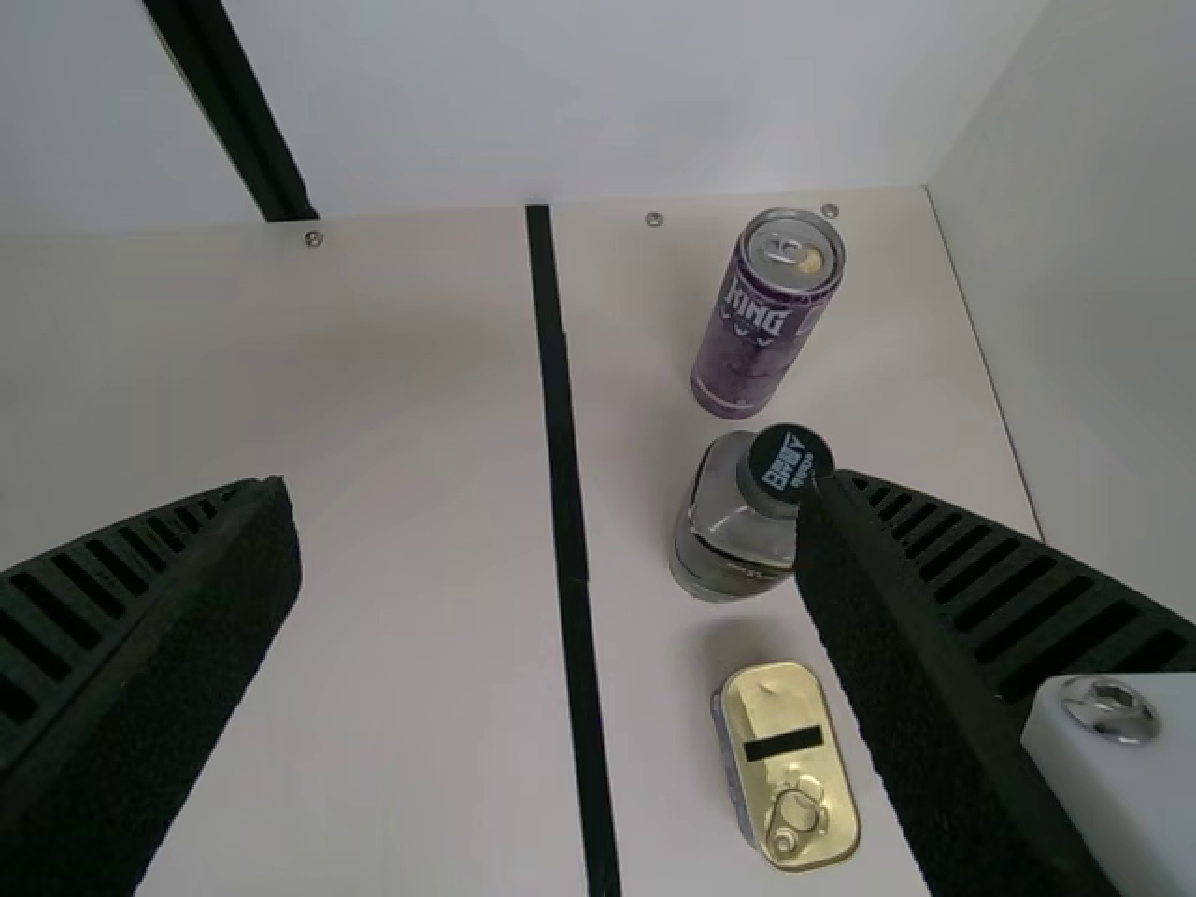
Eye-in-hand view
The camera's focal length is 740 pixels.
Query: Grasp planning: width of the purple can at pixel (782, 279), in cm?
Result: 5.3 centimetres.
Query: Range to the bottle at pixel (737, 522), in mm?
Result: 339 millimetres.
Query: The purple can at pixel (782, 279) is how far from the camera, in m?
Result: 0.368 metres.
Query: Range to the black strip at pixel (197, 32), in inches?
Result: 15.9 inches.
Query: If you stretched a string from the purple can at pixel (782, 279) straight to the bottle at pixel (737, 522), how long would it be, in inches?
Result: 4.9 inches.
